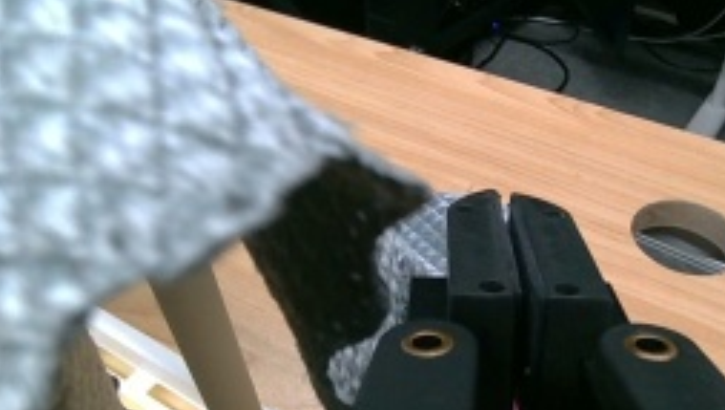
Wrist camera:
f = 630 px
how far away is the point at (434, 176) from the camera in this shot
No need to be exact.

31 centimetres, roughly.

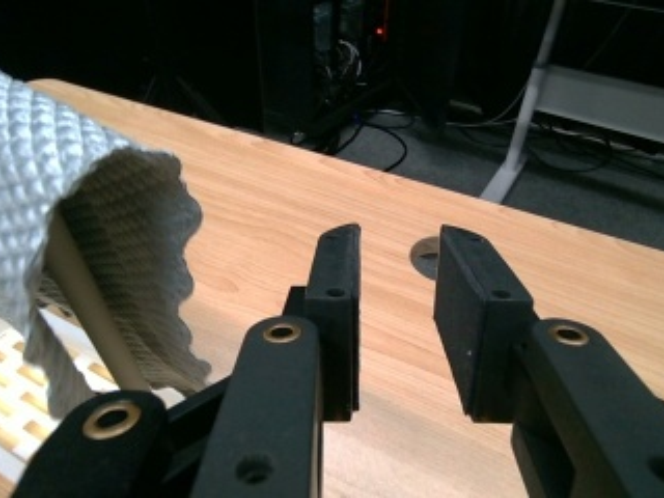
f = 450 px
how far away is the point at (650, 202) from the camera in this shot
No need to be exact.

144 centimetres, roughly.

